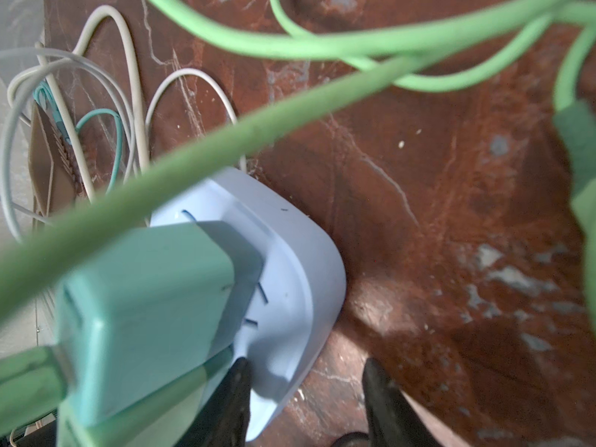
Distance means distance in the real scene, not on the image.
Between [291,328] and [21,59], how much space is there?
0.525m

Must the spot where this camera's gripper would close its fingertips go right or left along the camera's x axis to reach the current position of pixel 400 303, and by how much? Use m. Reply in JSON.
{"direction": "right", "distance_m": 0.037}

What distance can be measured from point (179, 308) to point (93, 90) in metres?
0.270

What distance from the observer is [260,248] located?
86 millimetres

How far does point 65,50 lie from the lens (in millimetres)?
271

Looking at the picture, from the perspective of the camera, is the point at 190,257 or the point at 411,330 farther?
the point at 411,330

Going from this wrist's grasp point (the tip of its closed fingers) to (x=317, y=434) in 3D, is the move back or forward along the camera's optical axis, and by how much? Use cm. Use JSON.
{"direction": "forward", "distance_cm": 2.7}

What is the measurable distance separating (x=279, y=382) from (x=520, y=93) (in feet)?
0.361

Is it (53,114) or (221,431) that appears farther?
(53,114)

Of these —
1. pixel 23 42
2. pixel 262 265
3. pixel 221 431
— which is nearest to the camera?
pixel 221 431

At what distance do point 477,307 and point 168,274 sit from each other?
90mm

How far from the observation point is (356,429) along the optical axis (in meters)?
0.108

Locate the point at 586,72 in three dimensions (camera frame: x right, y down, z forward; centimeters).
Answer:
(6.9, -3.4, 5.9)

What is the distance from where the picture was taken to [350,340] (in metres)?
0.106

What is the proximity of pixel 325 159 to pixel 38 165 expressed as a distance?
0.378 metres

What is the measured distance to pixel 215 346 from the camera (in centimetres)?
8.7

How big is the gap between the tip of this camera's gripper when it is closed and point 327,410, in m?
0.040

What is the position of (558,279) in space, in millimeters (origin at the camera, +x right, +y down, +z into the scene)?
(70, 14, 66)

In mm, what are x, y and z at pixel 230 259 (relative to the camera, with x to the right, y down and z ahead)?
(-20, 10, 76)

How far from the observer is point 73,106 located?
0.889 feet

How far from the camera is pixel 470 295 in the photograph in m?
0.079

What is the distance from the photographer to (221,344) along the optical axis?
8.9 cm

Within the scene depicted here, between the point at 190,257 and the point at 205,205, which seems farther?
the point at 205,205

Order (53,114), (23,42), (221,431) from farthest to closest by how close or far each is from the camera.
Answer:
1. (23,42)
2. (53,114)
3. (221,431)

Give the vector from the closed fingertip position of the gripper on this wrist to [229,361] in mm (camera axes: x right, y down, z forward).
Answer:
(-27, -3, 1)

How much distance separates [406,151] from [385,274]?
0.138 ft

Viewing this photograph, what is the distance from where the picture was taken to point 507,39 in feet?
0.222
